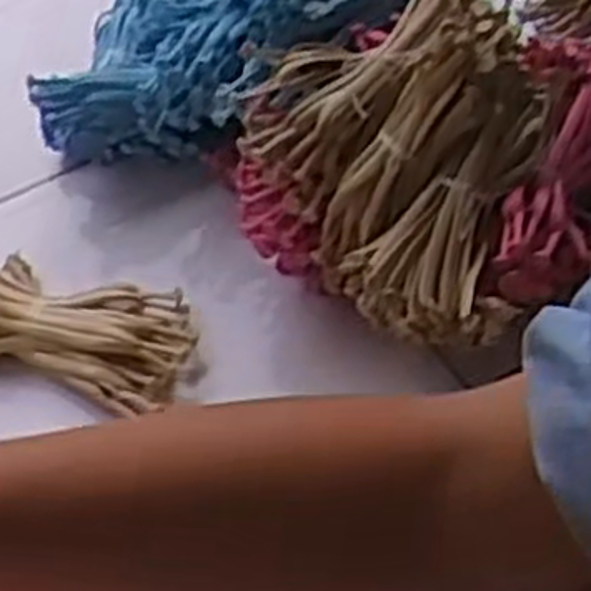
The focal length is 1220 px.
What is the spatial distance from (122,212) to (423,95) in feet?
1.253

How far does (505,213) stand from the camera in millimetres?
810

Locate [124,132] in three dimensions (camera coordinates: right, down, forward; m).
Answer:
(-0.137, -0.130, 0.973)

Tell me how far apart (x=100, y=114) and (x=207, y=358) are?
0.211 meters

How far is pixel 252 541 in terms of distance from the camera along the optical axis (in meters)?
0.354

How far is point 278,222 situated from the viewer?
33.80 inches

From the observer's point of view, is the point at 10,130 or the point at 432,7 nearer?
the point at 432,7

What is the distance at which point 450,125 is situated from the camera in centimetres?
80.4

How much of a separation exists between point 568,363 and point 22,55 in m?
1.091

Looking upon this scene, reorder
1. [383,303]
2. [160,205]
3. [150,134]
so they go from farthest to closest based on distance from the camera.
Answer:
[160,205], [150,134], [383,303]

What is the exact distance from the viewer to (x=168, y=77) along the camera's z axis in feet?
3.051

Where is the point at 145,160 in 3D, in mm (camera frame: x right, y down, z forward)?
(-130, -117, 1058)

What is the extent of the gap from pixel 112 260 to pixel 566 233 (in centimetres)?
45.0

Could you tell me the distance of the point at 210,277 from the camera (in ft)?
3.644

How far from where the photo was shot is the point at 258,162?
2.804ft

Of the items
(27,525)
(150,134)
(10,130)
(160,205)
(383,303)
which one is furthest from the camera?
(10,130)

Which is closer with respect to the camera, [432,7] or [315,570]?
[315,570]

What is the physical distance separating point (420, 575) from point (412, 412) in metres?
0.048

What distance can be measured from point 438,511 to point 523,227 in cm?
47.9

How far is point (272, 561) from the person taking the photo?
1.171 ft

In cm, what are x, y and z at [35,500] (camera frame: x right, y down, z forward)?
(-7.3, 5.8, 34.3)

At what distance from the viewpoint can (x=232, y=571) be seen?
1.174 feet
